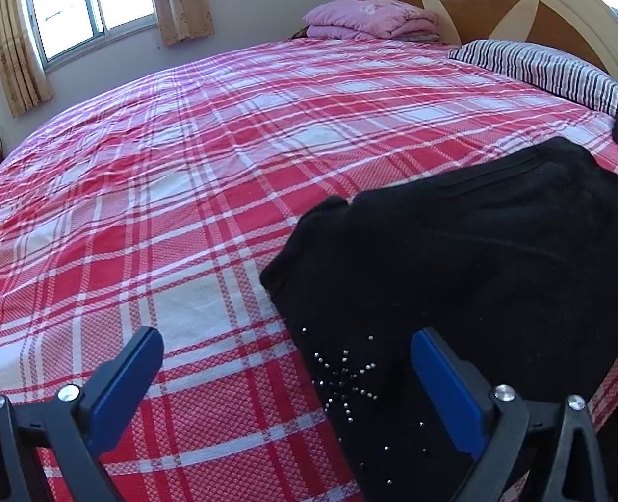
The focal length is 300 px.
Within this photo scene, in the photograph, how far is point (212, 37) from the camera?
1658 millimetres

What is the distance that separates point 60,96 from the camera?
4.584 ft

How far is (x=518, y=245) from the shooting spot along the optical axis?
127 mm

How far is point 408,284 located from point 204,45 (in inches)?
89.53

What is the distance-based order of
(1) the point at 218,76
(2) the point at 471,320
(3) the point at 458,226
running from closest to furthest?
(2) the point at 471,320 → (3) the point at 458,226 → (1) the point at 218,76

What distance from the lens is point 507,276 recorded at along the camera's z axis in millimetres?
120

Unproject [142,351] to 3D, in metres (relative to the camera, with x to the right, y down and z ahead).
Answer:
(-0.056, 0.035, 0.088)

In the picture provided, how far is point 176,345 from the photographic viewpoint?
0.152m

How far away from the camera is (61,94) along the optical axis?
1396 millimetres

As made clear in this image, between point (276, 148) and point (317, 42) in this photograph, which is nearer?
point (276, 148)

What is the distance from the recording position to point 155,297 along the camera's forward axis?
0.172 m

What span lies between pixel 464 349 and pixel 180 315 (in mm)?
152

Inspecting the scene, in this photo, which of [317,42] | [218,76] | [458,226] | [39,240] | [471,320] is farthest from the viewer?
[317,42]

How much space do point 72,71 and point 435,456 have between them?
2.532m

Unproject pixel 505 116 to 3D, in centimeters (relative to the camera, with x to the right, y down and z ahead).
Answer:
(29.0, -19.0, 33.5)

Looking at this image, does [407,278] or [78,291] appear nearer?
[407,278]

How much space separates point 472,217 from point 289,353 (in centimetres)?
11.9

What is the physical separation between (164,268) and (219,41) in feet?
7.217

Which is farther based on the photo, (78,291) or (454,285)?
(78,291)

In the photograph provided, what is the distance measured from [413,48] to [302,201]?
0.938 meters

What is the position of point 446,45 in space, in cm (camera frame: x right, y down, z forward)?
(60.3, -85.4, 95.0)

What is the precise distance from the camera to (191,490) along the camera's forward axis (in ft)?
0.318

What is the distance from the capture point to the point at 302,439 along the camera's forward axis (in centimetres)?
12.0
